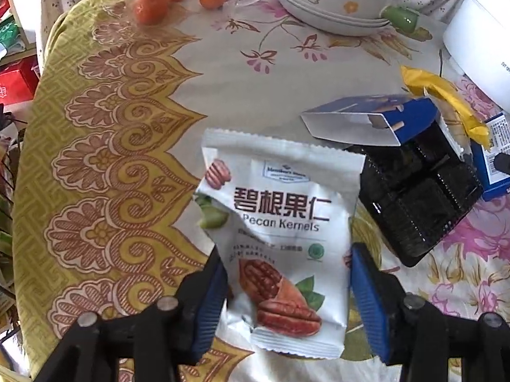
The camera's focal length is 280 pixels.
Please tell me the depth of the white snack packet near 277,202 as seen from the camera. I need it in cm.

about 11.4 centimetres

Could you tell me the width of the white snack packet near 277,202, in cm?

about 5.6 centimetres

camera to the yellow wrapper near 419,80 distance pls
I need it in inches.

about 9.1 inches

